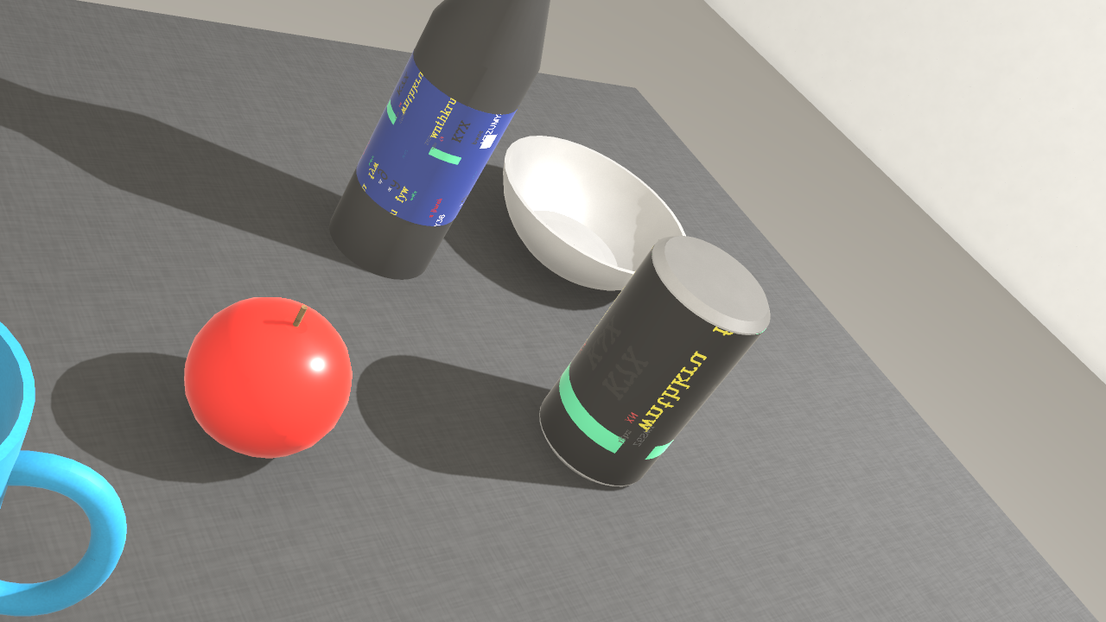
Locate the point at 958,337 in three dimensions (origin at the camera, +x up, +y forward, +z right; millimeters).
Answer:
(-74, 3135, 1144)

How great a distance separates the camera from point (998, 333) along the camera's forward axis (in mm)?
3301

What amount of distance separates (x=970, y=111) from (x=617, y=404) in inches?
135.99

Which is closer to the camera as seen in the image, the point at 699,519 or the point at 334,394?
the point at 334,394

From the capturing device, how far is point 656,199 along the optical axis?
74.8 centimetres

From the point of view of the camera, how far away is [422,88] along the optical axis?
1.794ft

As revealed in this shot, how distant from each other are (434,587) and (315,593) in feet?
0.176

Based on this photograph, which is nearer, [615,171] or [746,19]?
[615,171]

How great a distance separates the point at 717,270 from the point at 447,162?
0.147m

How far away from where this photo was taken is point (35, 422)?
431 millimetres

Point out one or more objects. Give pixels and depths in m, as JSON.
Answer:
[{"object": "bowl", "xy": [582, 211], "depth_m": 0.753}]

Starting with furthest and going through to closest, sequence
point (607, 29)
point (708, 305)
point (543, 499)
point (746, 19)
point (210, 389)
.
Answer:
point (746, 19), point (607, 29), point (543, 499), point (708, 305), point (210, 389)

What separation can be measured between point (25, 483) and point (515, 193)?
1.273 feet

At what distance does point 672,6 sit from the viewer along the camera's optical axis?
4.066 meters

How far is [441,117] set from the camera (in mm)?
549

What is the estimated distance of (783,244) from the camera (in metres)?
3.006

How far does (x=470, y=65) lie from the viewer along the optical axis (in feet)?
1.745

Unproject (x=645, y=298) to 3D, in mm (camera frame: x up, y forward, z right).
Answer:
(6, 516, 43)
